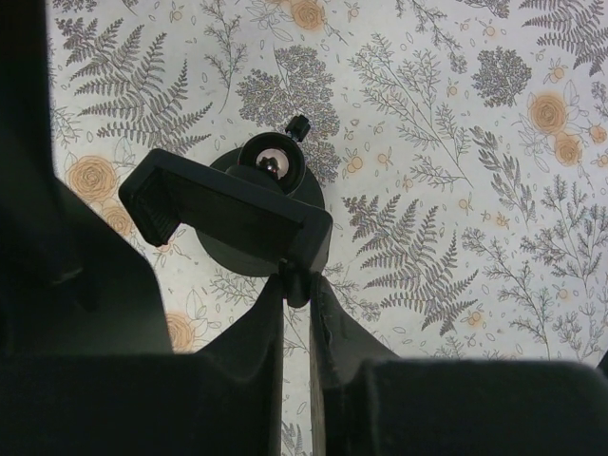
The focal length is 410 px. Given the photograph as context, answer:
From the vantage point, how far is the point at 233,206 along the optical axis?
142 millimetres

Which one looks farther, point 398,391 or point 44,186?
point 44,186

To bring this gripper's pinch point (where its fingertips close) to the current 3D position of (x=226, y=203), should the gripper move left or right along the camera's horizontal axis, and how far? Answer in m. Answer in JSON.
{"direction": "left", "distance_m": 0.025}

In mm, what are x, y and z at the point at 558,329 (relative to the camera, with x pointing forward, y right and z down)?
(396, 247, 98)

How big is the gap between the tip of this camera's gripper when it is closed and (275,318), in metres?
0.049

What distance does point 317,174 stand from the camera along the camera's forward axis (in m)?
0.369

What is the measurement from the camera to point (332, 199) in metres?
0.370

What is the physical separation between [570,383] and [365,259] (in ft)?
1.123

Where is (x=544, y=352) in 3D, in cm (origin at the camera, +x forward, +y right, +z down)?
(39.3, 23.2, 12.1)

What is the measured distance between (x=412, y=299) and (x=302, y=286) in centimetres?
27.2

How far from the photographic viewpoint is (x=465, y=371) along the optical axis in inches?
1.31

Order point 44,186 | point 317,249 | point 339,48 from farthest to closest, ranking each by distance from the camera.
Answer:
point 339,48, point 317,249, point 44,186

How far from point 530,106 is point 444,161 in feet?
0.351

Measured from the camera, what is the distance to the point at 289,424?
7.7cm

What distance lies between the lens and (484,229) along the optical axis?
15.33 inches

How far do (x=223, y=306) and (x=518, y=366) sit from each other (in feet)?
1.105

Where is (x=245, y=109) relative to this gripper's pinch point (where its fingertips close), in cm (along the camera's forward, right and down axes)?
(21.3, -5.0, -12.4)

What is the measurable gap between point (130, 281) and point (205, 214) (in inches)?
1.43

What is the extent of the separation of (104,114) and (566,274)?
0.451 m

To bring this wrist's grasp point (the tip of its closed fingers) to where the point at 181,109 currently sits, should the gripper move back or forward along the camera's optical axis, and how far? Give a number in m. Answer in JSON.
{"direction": "forward", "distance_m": 0.206}

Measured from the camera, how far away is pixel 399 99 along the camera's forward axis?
0.383 metres

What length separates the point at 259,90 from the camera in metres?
0.365

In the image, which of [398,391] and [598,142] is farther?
[598,142]

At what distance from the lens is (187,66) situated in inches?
14.06

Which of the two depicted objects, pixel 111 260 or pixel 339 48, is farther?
pixel 339 48

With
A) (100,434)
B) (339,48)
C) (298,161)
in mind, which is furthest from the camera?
(339,48)

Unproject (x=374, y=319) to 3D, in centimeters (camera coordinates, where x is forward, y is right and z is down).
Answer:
(37.2, 6.4, 8.3)
